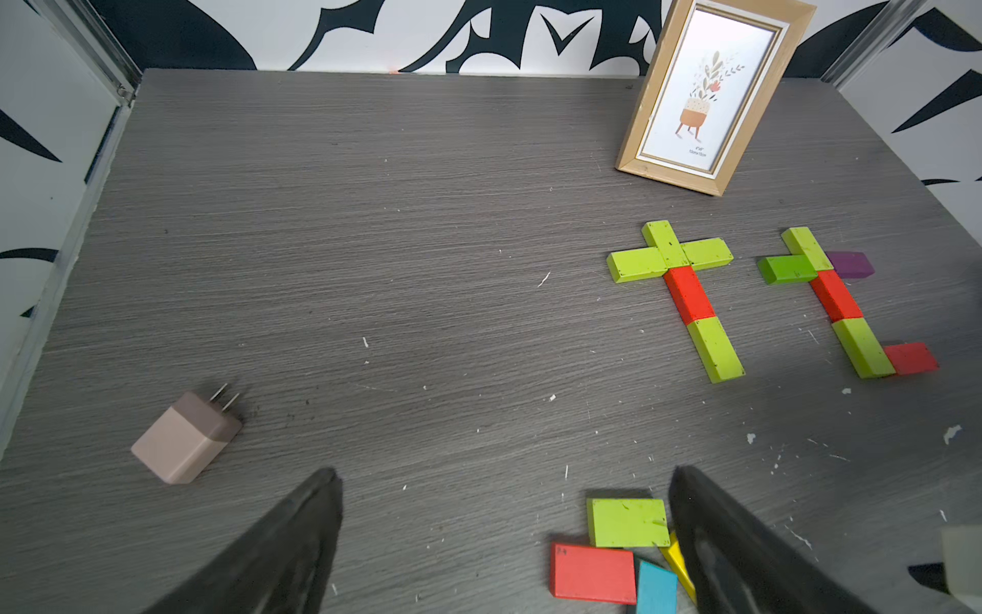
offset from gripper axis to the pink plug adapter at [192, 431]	21.8 centimetres left / 10.2 centimetres down
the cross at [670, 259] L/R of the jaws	right
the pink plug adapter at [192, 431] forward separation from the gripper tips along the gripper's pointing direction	11.4 centimetres
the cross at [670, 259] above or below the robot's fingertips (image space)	above
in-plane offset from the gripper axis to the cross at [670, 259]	18.9 centimetres right / 5.0 centimetres down
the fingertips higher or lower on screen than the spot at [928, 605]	higher
